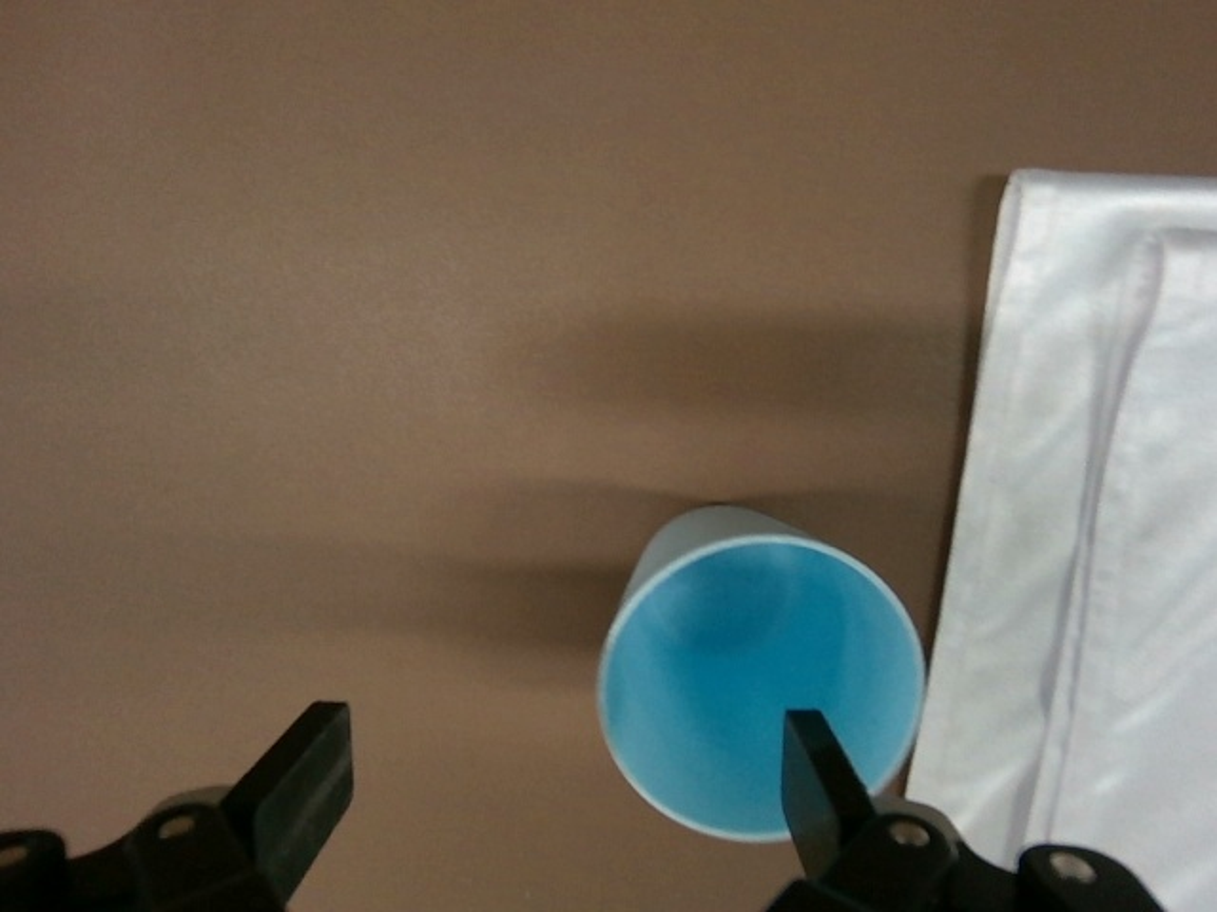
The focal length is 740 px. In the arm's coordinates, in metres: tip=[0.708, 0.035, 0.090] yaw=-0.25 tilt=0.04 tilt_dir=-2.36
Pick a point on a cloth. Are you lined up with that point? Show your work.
Cloth: at (1071, 717)
Spot straight below the gripper: (590, 611)
Gap right in the image ~ 0.166 m
Gap up in the image ~ -0.041 m
Image right, in the arm's axes = (cos(yaw), sin(yaw)) = (cos(-0.25), sin(-0.25)) = (0.969, -0.247)
Image up, in the arm's axes = (-sin(yaw), cos(yaw)) = (0.247, 0.969)
Move = gap right * image right + gap up * image up = 0.166 * (0.969, -0.247) + (-0.041) * (0.247, 0.969) = (0.151, -0.081) m
New position = tip + move = (0.708, 0.035) + (0.151, -0.081) = (0.859, -0.046) m
Distance to move = sqrt(0.151**2 + (-0.081)**2) = 0.171 m
Lined up (within 0.02 m)? 0.171 >= 0.02, so no
